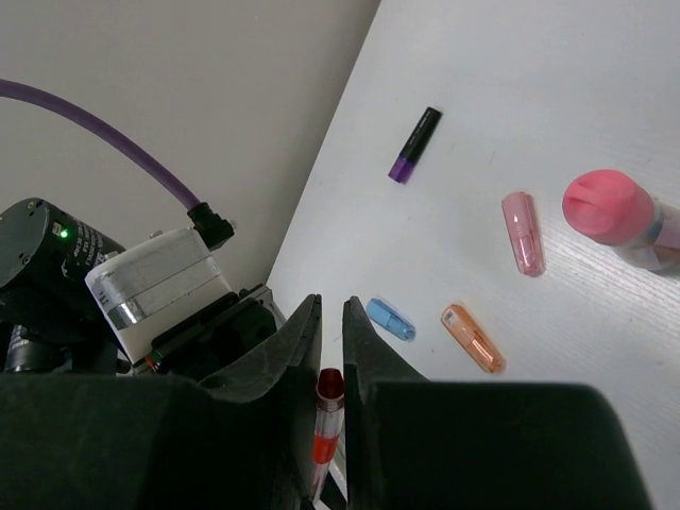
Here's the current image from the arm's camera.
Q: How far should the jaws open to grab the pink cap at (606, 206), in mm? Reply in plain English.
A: From the image, the width of the pink cap at (606, 206) is estimated at 50 mm.
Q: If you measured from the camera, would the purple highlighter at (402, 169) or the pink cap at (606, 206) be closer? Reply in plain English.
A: In this photo, of the purple highlighter at (402, 169) and the pink cap at (606, 206), the one closer to the camera is the pink cap.
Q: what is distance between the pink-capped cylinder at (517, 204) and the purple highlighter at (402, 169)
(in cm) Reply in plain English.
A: The estimated distance from the purple highlighter at (402, 169) to the pink-capped cylinder at (517, 204) is 18.5 cm.
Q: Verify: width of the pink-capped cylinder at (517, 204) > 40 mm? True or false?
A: false
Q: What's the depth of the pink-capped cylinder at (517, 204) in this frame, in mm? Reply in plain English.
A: The camera sees the pink-capped cylinder at (517, 204) at a depth of 416 mm.
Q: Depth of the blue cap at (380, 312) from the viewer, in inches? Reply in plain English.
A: The blue cap at (380, 312) is at a depth of 21.3 in.
